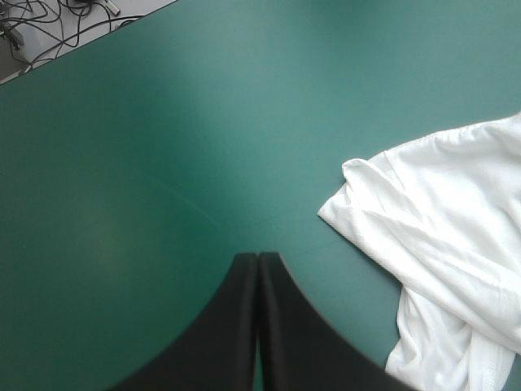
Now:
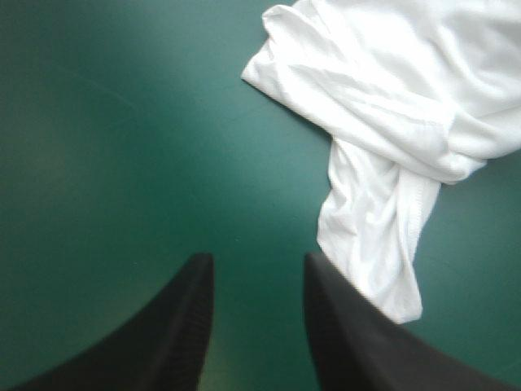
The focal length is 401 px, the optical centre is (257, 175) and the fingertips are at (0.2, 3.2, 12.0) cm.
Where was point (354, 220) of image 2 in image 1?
[423, 377]
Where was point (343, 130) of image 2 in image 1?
[415, 281]
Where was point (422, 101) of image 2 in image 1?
[496, 268]
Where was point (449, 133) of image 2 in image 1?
out of view
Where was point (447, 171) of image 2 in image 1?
out of view
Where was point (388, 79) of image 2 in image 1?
[461, 240]
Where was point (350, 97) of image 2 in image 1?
[422, 250]
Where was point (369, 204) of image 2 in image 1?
[439, 364]
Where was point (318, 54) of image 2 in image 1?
[393, 205]
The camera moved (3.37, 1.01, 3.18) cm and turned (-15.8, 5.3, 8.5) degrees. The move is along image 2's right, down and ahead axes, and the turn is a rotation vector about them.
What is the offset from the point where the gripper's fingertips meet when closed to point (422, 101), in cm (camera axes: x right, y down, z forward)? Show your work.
In image 1: (496, 268)
Lens distortion: small, but the parallax is too slight for a reliable depth
Estimated depth ≈ 31.3 cm
Right of the camera = (x − centre x) × depth / focal length = (422 − 257) × 31.3 / 401 = 12.9 cm
Down from the camera = (y − centre y) × depth / focal length = (101 − 175) × 31.3 / 401 = -5.8 cm
From the fingertips = (right, down, depth) − fingertips = (12.9, -5.8, 31.3) − (0.2, 3.2, 12.0) = (12.7, -9.0, 19.3) cm
Would the fingertips close on that exact spot? no
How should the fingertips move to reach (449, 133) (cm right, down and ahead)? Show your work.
In image 1: out of view, so can't triangulate
Estimated depth ≈ 31.3 cm
Right of the camera ≈ 14.8 cm
Down from the camera ≈ -3.3 cm
From the fingertips = (right, down, depth) − fingertips = (14.8, -3.3, 31.3) − (0.2, 3.2, 12.0) = (14.6, -6.5, 19.3) cm
Would the fingertips close on that exact spot? no
